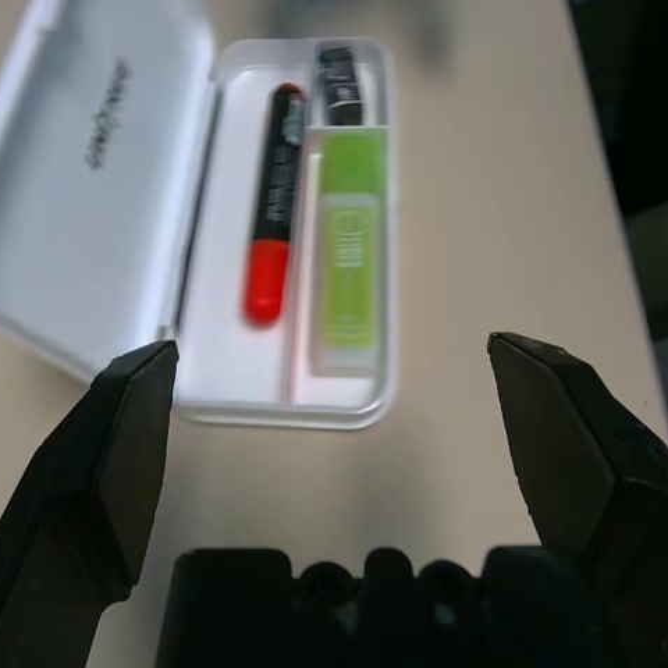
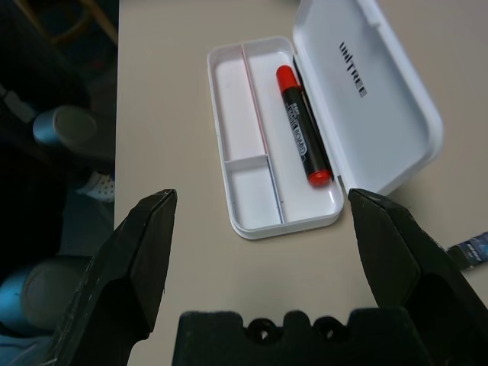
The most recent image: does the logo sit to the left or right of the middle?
Right
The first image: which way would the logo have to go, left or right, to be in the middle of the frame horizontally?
Right
